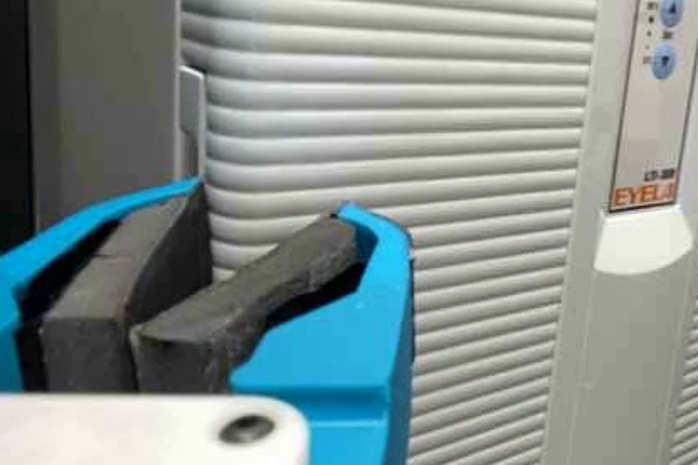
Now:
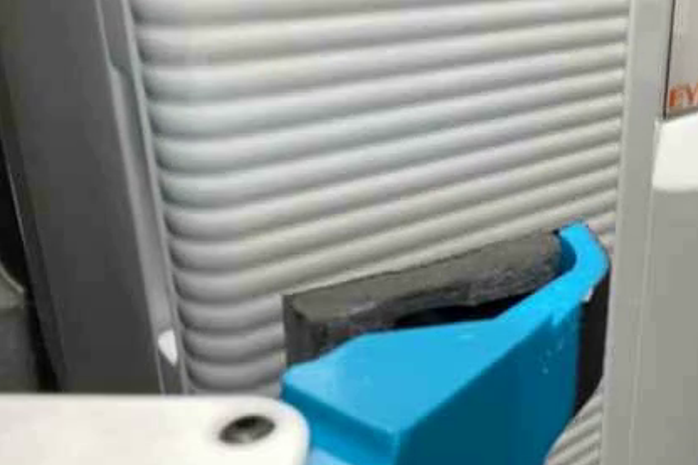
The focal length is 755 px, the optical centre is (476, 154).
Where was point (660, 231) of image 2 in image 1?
[600, 307]
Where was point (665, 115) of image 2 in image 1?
[609, 209]
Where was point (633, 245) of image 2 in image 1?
[575, 315]
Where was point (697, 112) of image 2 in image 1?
[638, 210]
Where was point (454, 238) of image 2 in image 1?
[425, 289]
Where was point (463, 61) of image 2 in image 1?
[445, 150]
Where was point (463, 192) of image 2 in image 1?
[436, 253]
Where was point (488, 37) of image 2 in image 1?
[467, 134]
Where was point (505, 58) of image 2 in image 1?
[479, 150]
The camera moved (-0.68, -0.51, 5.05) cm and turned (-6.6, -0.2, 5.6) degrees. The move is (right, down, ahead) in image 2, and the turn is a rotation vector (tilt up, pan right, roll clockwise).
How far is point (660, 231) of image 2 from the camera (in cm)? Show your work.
In image 1: (600, 307)
Lens distortion: small
Corrected for the turn = (600, 307) rotated by (6.6, 0.2, -5.6) degrees = (611, 206)
Parallax in x = 611 − 660 = -49 px
Pixels from centre = 611 − 476 = 135 px
Depth = (focal length × move right − pixels from centre × move ahead) / parallax = (755 × (-0.68) − 135 × 5.05) / (-49) = (-513.4 − 681.75) / (-49) = -1195.15 / (-49) = 24.4 cm
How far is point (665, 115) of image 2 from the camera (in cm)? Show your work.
In image 1: (609, 209)
Lens distortion: small
Corrected for the turn = (609, 209) rotated by (6.6, 0.2, -5.6) degrees = (612, 109)
Parallax in x = 612 − 665 = -53 px
Pixels from centre = 612 − 476 = 136 px
Depth = (focal length × move right − pixels from centre × move ahead) / parallax = (755 × (-0.68) − 136 × 5.05) / (-53) = (-513.4 − 686.8) / (-53) = -1200.2 / (-53) = 22.6 cm
